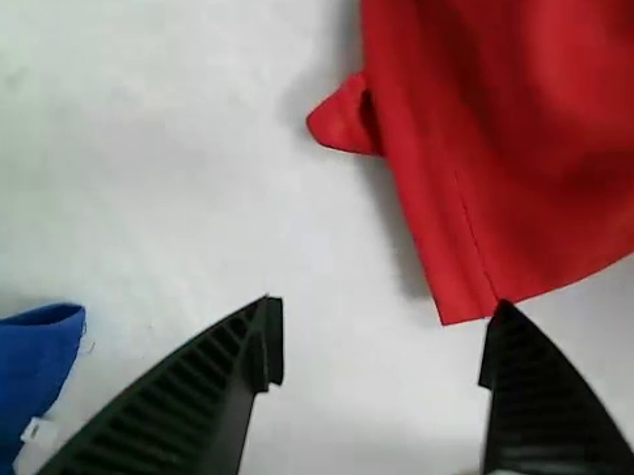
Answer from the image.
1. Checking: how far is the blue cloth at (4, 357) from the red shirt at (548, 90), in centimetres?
about 18.9 centimetres
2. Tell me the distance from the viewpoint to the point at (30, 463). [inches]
about 9.8 inches
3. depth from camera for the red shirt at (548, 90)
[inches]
about 6.6 inches
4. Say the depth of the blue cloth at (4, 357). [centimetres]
about 19.6 centimetres
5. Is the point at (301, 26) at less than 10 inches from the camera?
yes
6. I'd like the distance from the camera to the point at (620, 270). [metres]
about 0.213 metres
